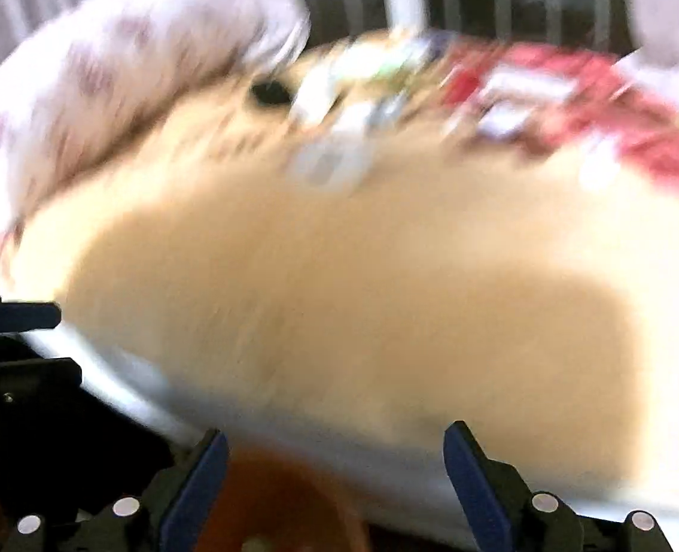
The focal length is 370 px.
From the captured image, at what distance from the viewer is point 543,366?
4.61 inches

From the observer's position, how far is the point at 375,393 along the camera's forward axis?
0.443 ft

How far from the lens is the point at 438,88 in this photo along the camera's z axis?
0.422 meters

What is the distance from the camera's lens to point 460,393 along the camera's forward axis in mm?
122

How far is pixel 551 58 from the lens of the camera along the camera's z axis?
1.662ft

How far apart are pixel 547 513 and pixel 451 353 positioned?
0.073 meters

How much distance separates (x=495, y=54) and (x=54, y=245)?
711 millimetres

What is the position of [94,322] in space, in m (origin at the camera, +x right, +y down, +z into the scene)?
(-0.172, 0.026, 0.216)

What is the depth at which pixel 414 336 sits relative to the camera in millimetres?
135

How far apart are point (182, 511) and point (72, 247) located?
273mm

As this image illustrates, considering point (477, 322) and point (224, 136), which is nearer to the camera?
point (477, 322)

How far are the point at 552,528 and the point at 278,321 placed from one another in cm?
12.8

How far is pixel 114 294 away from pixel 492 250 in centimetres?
22.0

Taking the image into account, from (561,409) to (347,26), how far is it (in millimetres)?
912

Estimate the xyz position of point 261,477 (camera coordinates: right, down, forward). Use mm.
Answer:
(-98, 243, 395)

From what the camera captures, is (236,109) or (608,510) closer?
(608,510)

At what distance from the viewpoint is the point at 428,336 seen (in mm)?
133

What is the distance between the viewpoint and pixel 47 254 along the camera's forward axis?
10.16 inches

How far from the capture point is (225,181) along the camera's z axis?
0.264m

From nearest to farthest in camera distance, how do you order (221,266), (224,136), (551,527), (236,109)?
(551,527) → (221,266) → (224,136) → (236,109)

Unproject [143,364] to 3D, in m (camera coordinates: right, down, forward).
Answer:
(-0.126, 0.052, 0.208)

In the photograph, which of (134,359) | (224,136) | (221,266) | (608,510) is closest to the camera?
(608,510)

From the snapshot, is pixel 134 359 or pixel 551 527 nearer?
pixel 551 527
